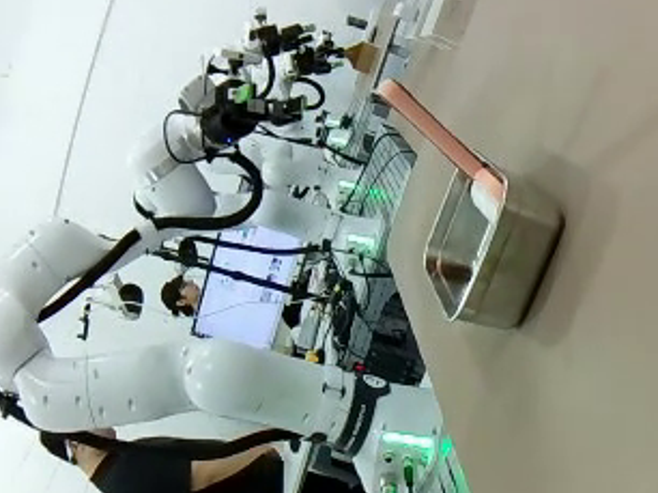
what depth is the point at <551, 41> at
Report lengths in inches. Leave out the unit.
30.0

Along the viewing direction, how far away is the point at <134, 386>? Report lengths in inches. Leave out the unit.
42.9

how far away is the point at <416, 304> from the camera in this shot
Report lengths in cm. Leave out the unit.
96.5

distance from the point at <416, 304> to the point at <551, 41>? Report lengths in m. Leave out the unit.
0.370

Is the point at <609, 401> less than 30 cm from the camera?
no

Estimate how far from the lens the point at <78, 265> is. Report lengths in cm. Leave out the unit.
118.8

